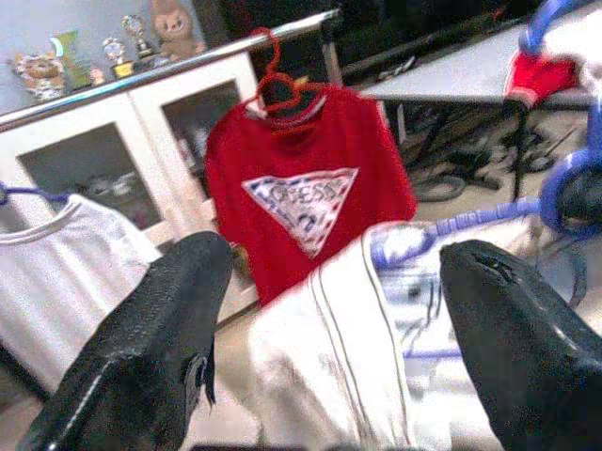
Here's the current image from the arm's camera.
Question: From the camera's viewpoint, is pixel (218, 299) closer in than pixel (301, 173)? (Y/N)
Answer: Y

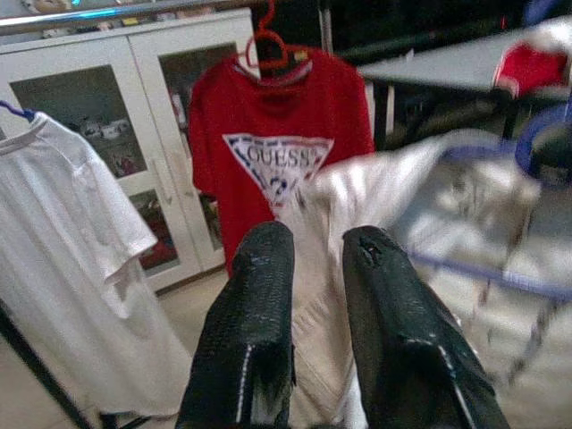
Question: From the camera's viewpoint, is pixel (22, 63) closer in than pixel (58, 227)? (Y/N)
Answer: N

